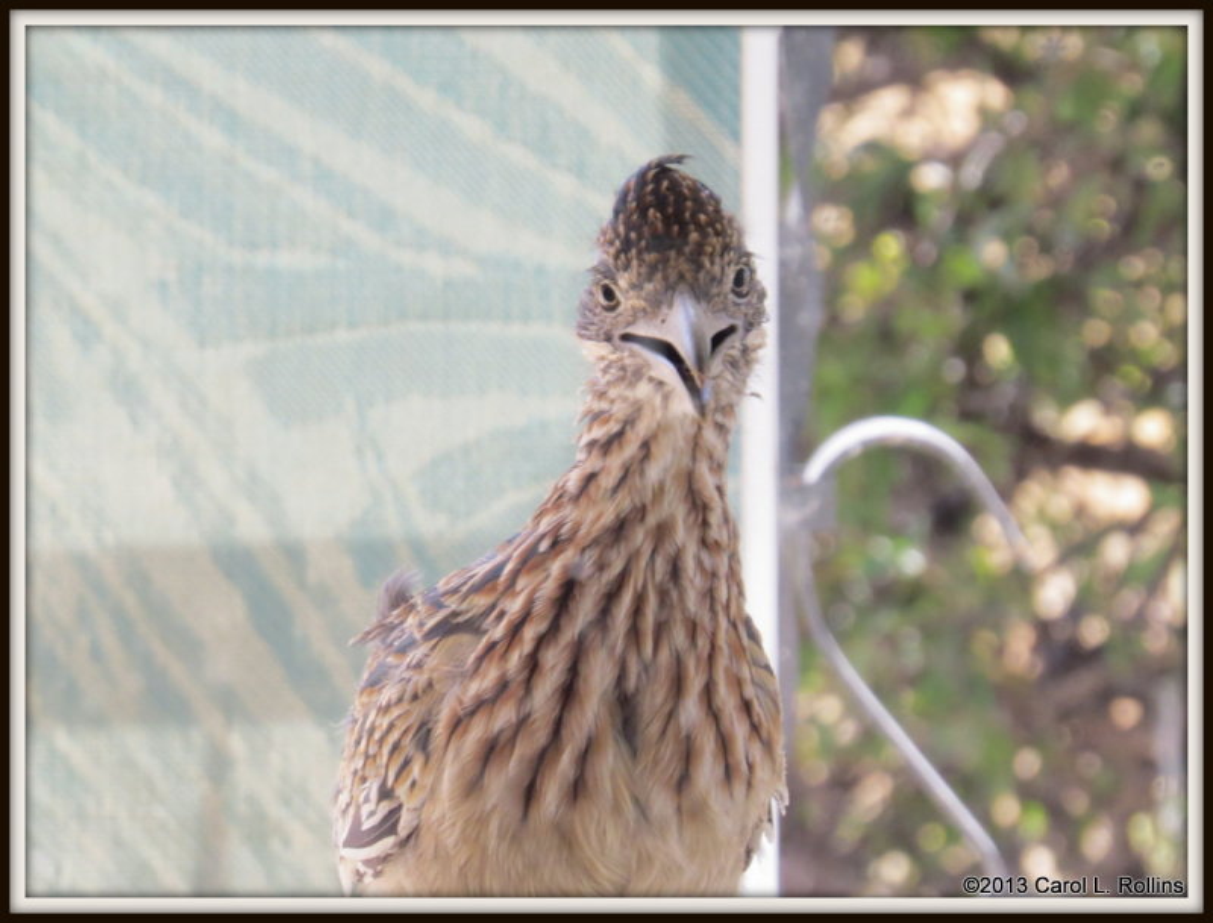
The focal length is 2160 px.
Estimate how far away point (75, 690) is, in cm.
76.1
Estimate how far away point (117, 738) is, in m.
0.77
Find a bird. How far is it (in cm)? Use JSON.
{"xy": [589, 622], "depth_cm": 64.8}
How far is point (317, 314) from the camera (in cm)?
75.0
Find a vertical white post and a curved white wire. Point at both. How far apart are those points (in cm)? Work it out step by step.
Vertical white post: at (766, 369), depth ≈ 66.4 cm
Curved white wire: at (830, 644), depth ≈ 87.2 cm
Difference in the image plane ≈ 11.1 cm
Depth difference = 87.2 − 66.4 = 20.8 cm
Straight-line distance = √(difference in the image plane² + depth difference²) = √(11.1² + 20.8²) = 23.6 cm
